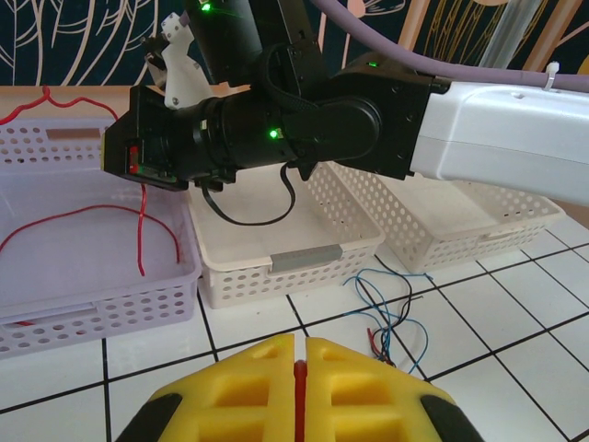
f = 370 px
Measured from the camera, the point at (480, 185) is 0.650 m away.
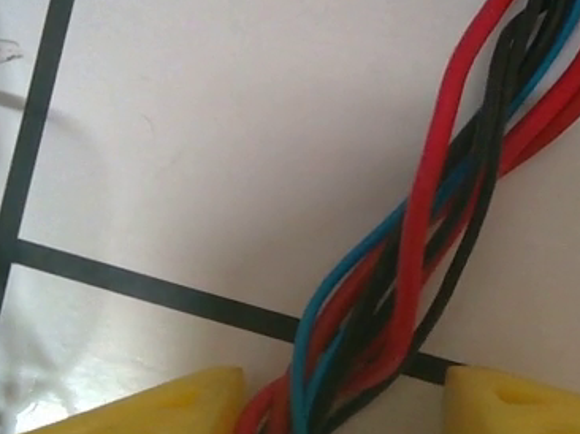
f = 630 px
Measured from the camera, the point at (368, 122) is 0.091 m away.
